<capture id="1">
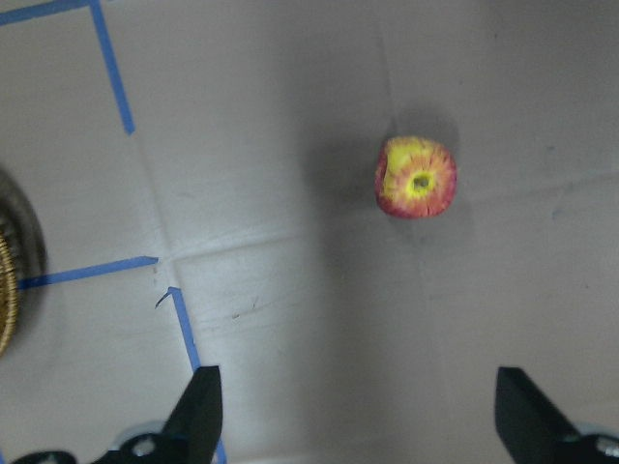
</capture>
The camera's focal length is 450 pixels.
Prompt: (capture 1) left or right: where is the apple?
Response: right

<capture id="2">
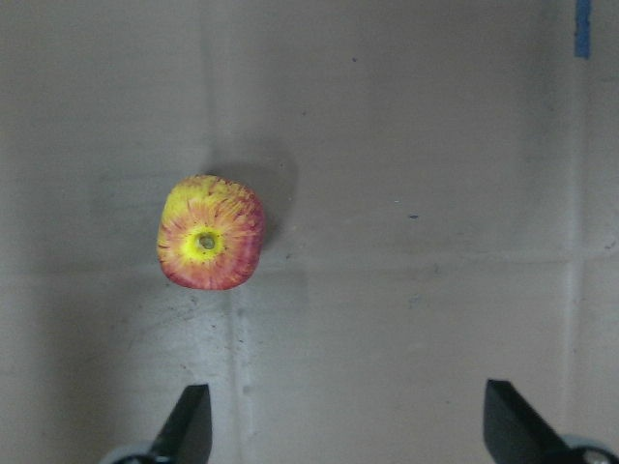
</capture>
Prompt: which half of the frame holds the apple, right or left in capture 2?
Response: left

